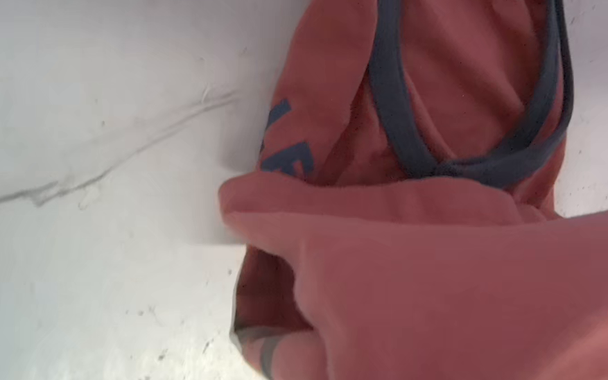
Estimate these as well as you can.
Between pixel (442,133) and pixel (168,11), the nearer to the camera turns out to be pixel (168,11).
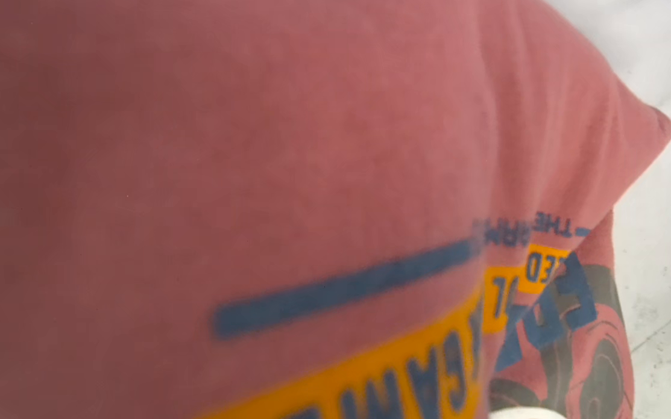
Between pixel (636,65) and pixel (585,348), the nearer to the camera turns out to be pixel (585,348).
